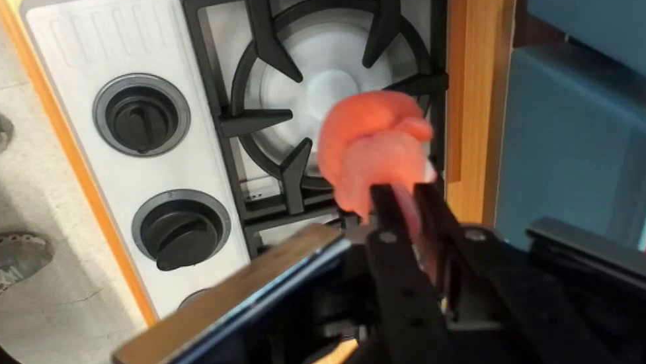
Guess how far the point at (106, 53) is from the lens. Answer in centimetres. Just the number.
23.6
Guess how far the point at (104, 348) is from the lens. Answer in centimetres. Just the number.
115.1
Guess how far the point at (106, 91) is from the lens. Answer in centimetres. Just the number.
24.4
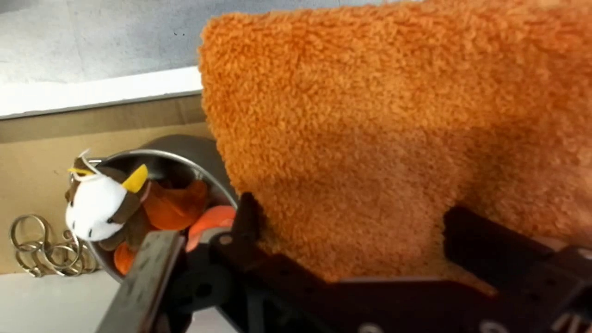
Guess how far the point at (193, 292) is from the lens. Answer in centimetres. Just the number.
10.3
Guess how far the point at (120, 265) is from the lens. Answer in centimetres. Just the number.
23.5
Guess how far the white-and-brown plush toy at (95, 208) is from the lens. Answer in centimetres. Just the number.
19.9
